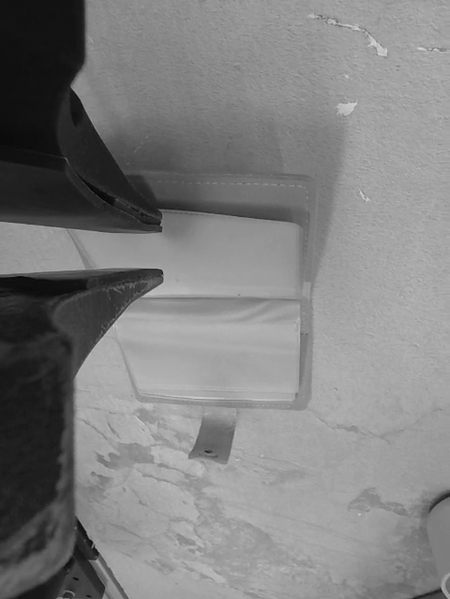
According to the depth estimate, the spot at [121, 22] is 0.137 meters from the camera.
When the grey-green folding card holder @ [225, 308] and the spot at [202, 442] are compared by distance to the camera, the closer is the grey-green folding card holder @ [225, 308].
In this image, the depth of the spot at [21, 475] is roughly 0.031 meters.
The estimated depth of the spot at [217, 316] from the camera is 0.195 meters.
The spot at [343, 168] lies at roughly 0.159 meters from the camera.
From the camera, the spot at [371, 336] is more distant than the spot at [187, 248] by 0.037 meters.
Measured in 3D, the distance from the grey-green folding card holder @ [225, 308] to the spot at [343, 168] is 0.081 meters.
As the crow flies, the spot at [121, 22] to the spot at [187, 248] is 0.088 meters.
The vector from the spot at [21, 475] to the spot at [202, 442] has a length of 0.214 meters.
